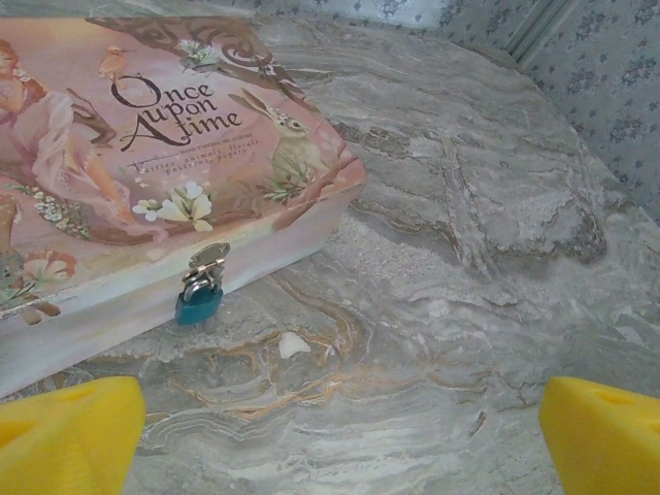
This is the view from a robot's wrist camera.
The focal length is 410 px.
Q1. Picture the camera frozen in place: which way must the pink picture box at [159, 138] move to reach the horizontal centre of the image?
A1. Right.

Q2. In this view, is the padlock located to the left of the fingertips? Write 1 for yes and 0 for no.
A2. 1

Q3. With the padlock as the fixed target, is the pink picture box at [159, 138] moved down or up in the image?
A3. Down.

